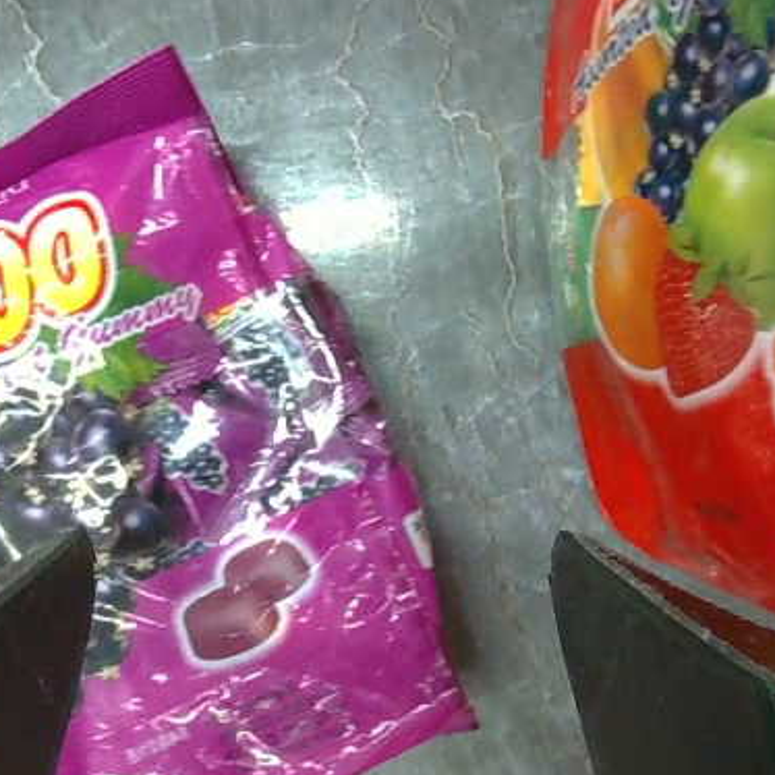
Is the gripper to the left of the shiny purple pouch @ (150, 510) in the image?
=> No.
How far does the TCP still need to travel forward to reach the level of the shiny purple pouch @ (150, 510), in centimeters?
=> Roughly 3.0 centimeters.
